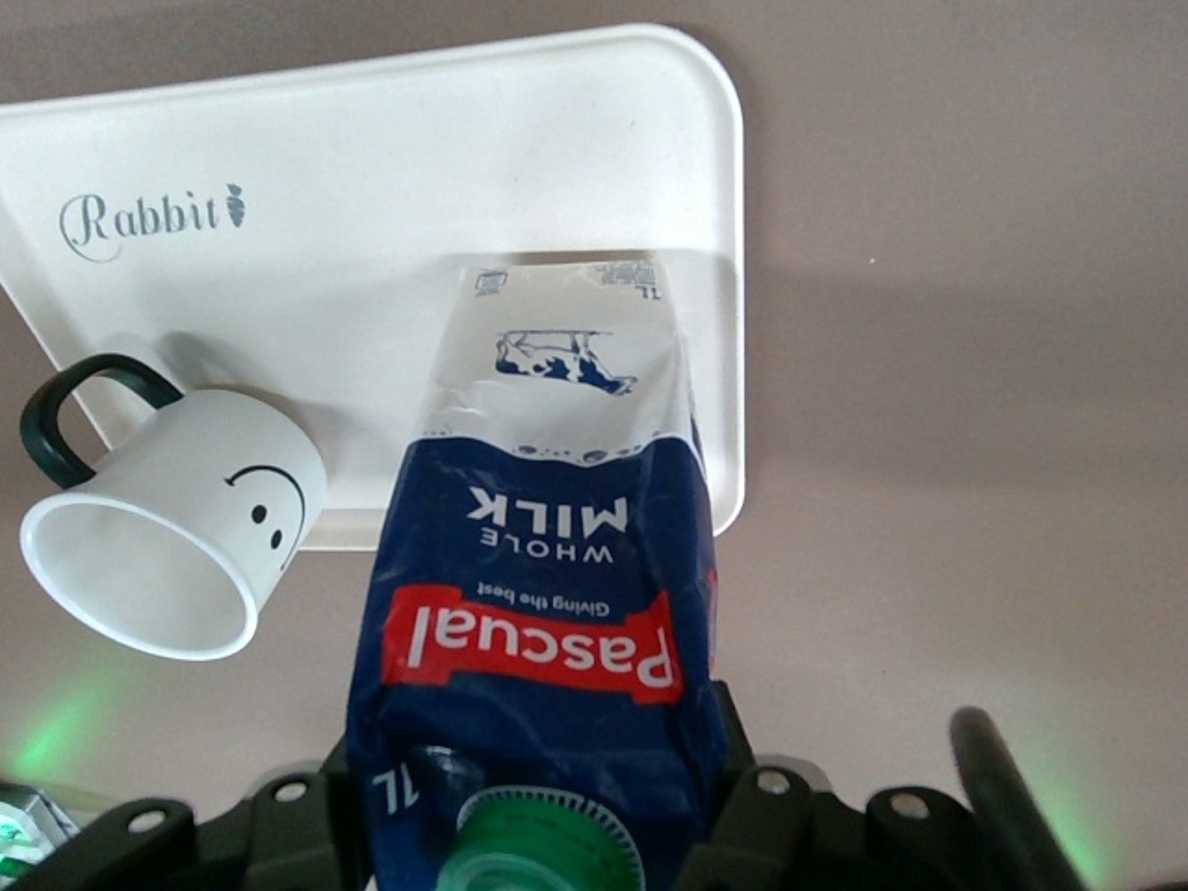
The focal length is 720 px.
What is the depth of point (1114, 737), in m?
0.42
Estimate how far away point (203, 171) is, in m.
0.27
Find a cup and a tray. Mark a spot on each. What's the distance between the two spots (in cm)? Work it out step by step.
Cup: pixel (195, 483), depth ≈ 27.9 cm
Tray: pixel (266, 236), depth ≈ 28.7 cm
Gap in the image plane ≈ 10.2 cm
Depth gap = 28.7 - 27.9 = 0.8 cm
Total distance = sqrt(gap in the image plane^2 + depth gap^2) = sqrt(10.2^2 + 0.8^2) = 10.2 cm
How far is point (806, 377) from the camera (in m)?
0.30
